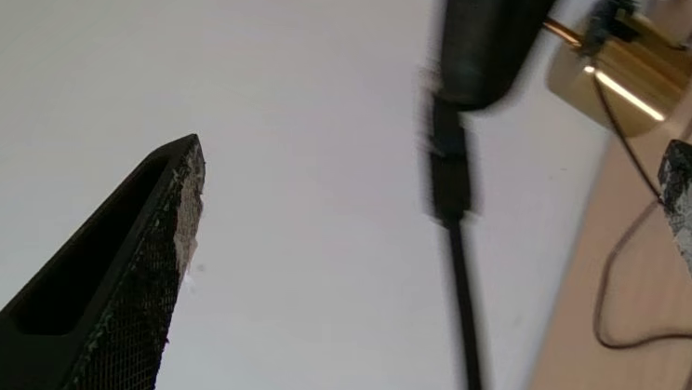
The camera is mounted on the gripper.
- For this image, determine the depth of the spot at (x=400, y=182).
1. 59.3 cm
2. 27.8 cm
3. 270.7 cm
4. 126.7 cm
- 1
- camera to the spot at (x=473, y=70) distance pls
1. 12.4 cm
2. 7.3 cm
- 1
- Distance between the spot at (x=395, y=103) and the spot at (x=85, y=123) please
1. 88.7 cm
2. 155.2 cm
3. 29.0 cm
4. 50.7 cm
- 3
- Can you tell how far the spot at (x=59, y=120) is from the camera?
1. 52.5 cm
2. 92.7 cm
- 1
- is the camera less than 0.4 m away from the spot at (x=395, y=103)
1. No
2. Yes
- 1
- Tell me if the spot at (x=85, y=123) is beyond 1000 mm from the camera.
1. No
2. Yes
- 1
